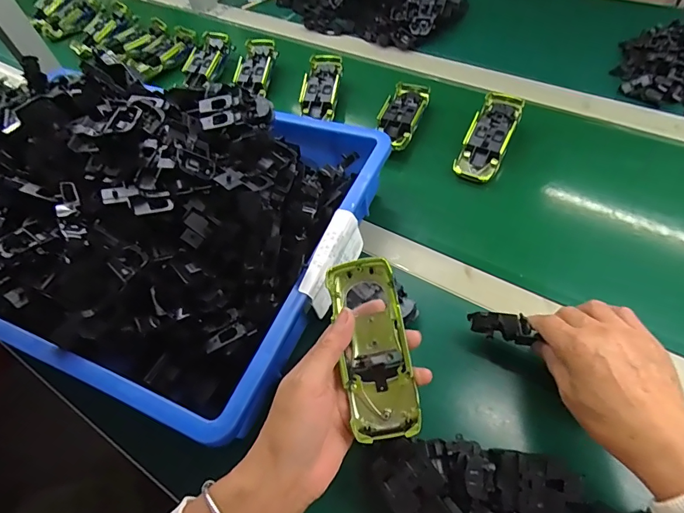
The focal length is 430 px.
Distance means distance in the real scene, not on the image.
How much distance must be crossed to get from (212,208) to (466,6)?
0.656 meters

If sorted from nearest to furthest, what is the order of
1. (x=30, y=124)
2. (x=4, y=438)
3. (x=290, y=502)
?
(x=290, y=502) < (x=30, y=124) < (x=4, y=438)

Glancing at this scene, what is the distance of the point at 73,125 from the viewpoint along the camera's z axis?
47.3 cm

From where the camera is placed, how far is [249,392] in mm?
345

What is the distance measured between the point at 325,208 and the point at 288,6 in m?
0.631

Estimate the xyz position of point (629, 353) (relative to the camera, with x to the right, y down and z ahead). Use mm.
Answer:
(200, 68, 290)

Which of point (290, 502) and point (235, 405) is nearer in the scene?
point (290, 502)

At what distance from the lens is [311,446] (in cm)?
28.2

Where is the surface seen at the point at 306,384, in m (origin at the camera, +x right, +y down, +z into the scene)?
(-0.023, 0.084, 0.284)

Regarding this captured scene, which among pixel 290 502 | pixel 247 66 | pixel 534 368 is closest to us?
pixel 290 502

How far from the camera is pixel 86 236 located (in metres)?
0.404

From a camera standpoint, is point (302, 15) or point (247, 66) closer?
point (247, 66)

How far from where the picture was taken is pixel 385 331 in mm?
354

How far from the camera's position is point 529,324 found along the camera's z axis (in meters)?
0.370

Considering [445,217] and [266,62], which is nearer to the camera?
[445,217]

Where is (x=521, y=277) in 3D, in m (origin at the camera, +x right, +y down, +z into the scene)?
(0.198, 0.024, 0.464)

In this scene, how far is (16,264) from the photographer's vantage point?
0.460 m

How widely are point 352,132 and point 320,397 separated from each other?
0.332 metres

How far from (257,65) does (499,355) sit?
0.593m

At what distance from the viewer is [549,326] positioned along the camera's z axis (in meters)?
0.341

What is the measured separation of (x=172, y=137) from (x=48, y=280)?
0.183m

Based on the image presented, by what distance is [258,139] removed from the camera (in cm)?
46.2

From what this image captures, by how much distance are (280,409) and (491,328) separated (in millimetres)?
205
